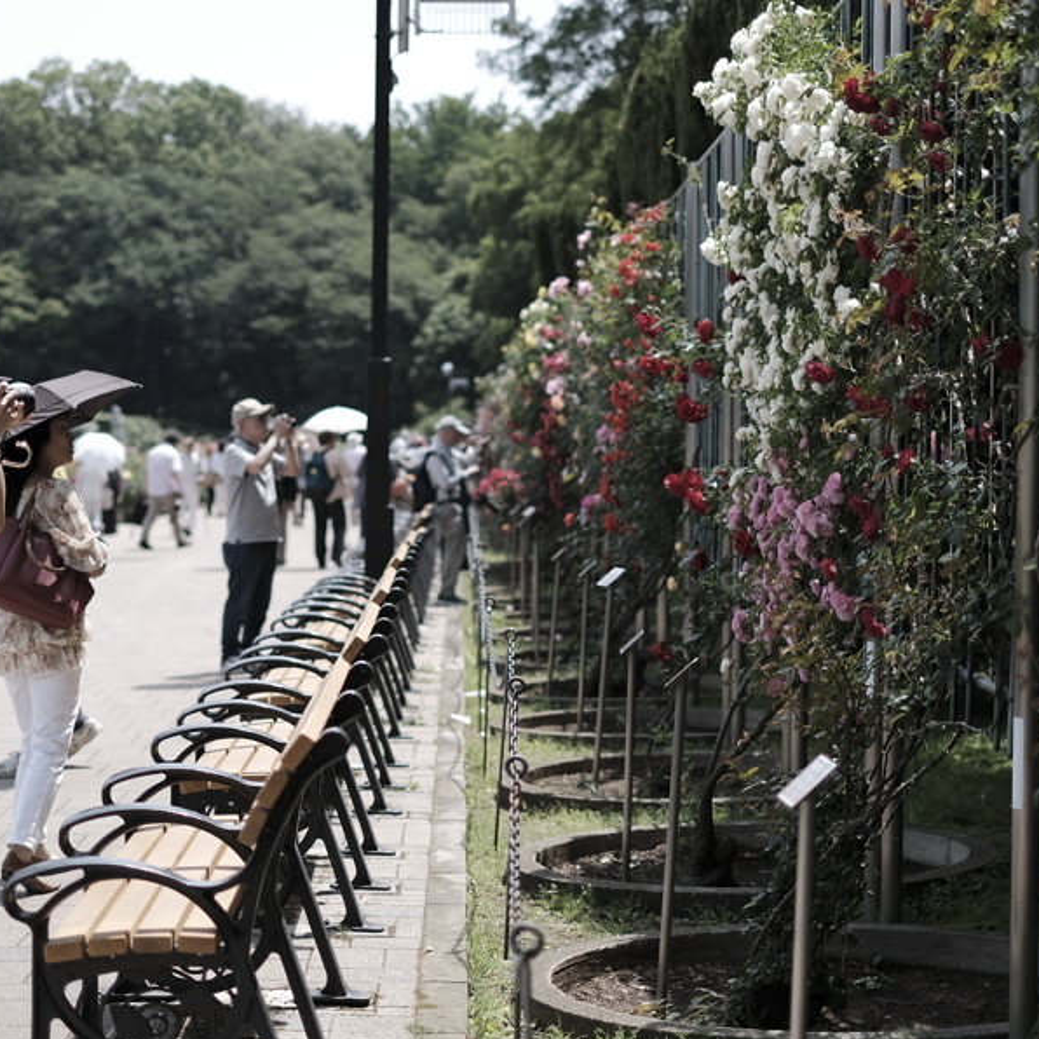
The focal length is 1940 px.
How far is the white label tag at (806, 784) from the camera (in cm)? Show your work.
Edges: (781, 804), (831, 758)
True span ~ 11.8 cm
Span in pixels = sqrt((831 - 781)**2 + (804 - 758)**2) = 68 px
Depth = focal length * true span / span in pixels = 1940 * 11.8 / 68 = 336.6 cm
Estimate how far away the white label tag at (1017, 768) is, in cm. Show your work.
Edges: (1018, 716), (1017, 809)
True span ~ 19.2 cm
Span in pixels = sqrt((1018 - 1017)**2 + (809 - 716)**2) = 93 px
Depth = focal length * true span / span in pixels = 1940 * 19.2 / 93 = 400.5 cm
